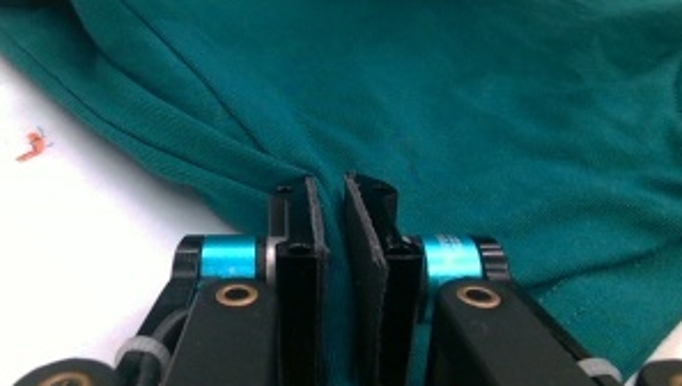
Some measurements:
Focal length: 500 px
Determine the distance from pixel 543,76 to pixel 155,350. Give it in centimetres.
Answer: 13.4 centimetres
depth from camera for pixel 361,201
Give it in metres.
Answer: 0.092 metres
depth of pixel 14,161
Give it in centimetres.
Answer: 12.2 centimetres
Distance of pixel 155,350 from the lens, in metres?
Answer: 0.064 metres
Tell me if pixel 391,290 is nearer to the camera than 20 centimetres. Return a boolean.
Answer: true
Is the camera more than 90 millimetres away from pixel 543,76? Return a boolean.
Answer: true
